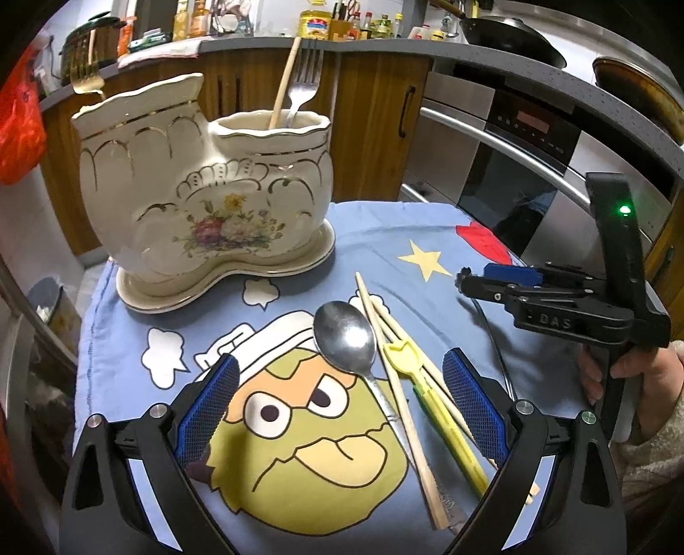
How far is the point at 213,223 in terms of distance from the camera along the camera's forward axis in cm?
13.8

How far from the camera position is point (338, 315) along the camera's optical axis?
0.567 feet

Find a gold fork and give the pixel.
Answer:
(88, 79)

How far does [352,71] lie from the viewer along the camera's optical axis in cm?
69.4

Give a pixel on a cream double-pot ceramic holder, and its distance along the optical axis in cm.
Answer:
(205, 201), 12.6 cm

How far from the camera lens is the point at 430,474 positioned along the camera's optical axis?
0.363 feet

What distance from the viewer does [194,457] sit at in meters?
0.06

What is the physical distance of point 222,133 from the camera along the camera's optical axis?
0.12 m

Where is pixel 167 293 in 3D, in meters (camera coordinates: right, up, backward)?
(-0.119, -0.008, -0.151)

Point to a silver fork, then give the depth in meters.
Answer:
(302,92), 0.165 meters

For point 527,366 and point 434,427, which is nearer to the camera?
point 434,427

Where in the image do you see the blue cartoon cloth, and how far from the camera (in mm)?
[299, 427], 129 mm

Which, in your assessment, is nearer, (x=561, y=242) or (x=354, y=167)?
(x=561, y=242)

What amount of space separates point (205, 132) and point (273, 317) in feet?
0.42

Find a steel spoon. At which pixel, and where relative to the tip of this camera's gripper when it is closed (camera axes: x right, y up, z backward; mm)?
[346, 337], offset (3, 0, -33)

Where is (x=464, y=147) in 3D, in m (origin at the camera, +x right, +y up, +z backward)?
(0.263, 0.292, -0.472)

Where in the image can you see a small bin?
[56,308]

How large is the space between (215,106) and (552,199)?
983 mm

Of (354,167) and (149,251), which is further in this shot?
(354,167)

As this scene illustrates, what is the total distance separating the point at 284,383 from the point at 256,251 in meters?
0.09

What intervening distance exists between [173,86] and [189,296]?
0.424 feet

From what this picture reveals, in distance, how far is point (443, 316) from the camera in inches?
7.87

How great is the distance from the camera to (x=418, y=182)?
0.63m
